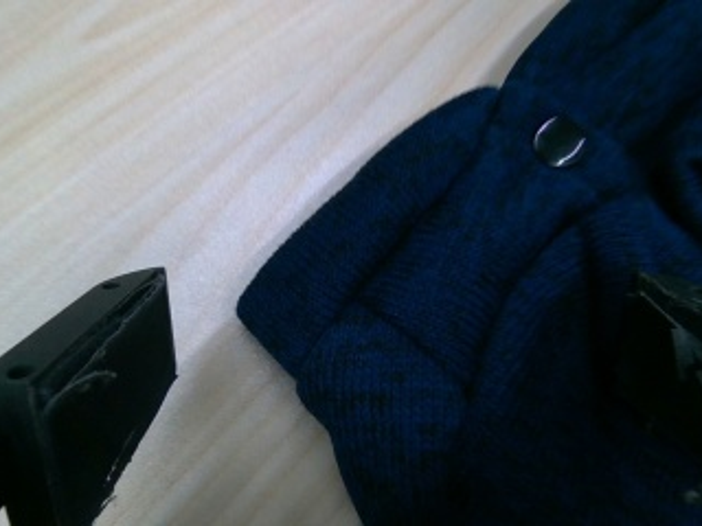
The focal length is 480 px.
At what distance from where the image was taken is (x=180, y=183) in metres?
0.129

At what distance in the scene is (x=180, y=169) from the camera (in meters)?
0.130

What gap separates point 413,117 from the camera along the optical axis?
143 mm

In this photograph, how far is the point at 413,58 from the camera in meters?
0.150

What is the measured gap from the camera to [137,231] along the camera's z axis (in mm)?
124

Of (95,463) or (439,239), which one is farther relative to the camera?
(439,239)

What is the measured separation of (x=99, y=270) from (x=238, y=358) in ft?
0.137

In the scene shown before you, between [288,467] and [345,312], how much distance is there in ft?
0.143

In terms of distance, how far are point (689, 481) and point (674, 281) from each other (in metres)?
0.036

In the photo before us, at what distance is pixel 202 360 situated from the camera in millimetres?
115

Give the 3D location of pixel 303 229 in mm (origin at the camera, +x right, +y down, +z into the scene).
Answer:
(-11, -8, 112)

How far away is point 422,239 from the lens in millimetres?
96

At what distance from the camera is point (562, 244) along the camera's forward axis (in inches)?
3.80

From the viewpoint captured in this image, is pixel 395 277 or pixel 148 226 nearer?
pixel 395 277

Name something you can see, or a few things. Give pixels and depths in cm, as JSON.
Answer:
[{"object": "dark snap button", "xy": [558, 139], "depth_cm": 10.4}]

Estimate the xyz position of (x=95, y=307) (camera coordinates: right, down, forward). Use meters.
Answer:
(-0.040, 0.007, 0.075)

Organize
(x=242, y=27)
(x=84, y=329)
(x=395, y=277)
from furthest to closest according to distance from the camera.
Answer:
(x=242, y=27) > (x=395, y=277) > (x=84, y=329)

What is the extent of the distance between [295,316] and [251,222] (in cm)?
3.4
